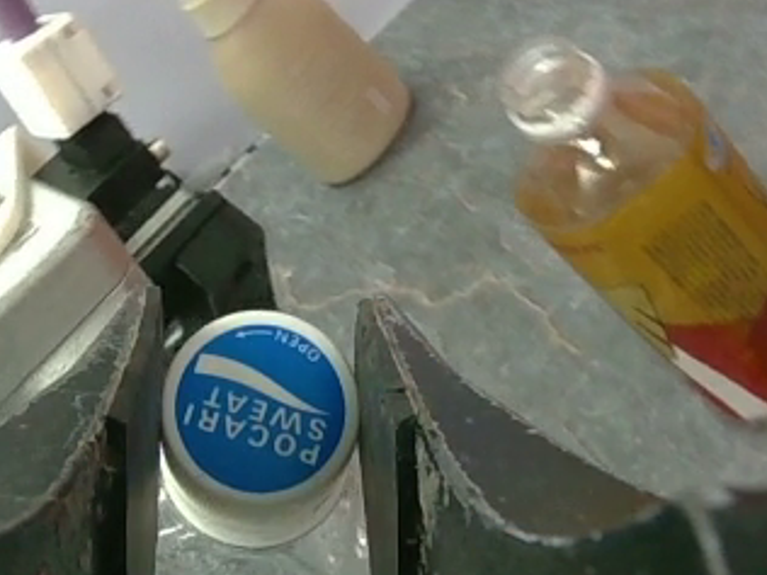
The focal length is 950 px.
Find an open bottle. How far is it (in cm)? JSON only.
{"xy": [671, 226], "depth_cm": 30.1}
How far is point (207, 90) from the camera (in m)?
0.801
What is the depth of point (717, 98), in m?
0.472
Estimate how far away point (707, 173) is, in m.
0.295
